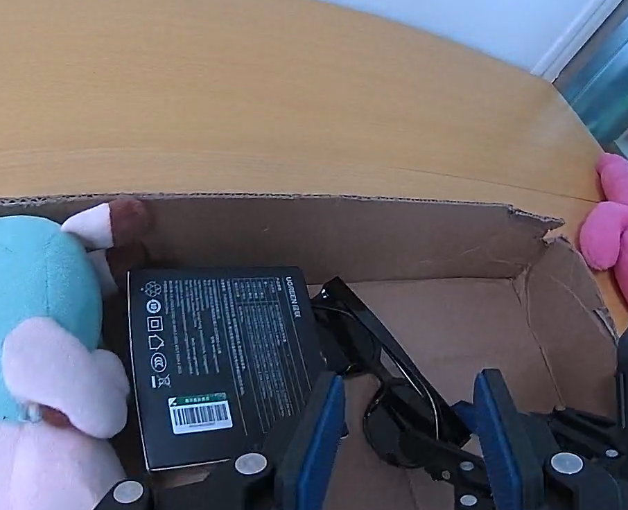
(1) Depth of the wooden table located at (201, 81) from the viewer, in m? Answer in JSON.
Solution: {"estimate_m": 0.395}
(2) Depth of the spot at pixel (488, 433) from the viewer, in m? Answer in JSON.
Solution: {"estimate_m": 0.091}
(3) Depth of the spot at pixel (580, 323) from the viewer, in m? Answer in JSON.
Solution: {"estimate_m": 0.293}
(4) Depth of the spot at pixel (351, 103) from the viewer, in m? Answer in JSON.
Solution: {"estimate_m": 0.459}
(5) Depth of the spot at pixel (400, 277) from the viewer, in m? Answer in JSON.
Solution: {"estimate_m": 0.320}
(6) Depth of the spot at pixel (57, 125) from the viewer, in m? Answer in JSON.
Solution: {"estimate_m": 0.305}
